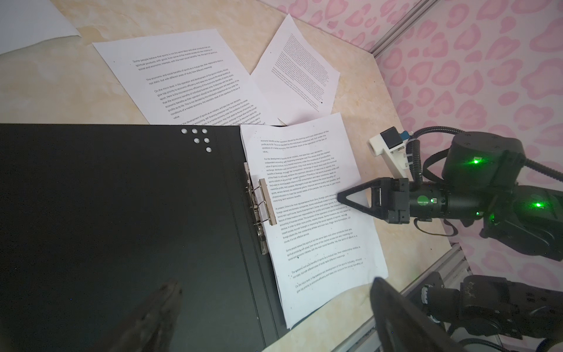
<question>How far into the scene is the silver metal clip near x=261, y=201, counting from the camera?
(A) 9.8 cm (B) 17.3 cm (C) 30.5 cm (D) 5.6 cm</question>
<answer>(C)</answer>
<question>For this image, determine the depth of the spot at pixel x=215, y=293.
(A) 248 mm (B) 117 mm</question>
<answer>(A)</answer>
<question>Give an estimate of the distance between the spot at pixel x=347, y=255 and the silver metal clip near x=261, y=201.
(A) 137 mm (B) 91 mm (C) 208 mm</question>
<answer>(C)</answer>
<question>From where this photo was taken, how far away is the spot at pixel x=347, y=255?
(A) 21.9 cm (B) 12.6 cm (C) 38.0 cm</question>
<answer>(C)</answer>
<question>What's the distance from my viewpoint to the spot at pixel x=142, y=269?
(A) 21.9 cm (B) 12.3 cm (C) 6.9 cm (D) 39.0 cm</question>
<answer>(A)</answer>
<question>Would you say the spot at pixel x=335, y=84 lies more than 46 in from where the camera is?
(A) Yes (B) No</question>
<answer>(B)</answer>
